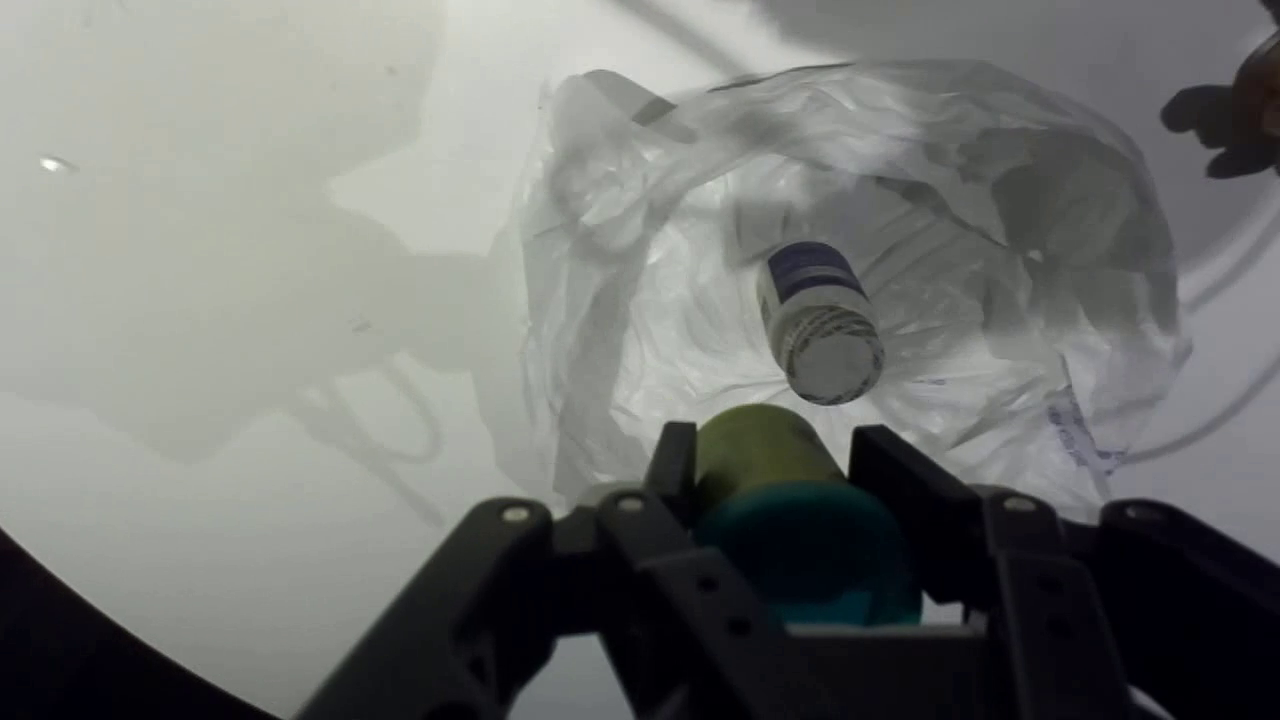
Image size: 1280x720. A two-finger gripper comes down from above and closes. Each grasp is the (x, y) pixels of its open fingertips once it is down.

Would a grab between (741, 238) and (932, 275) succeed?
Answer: No

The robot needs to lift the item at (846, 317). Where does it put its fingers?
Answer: [[748, 354], [894, 293]]

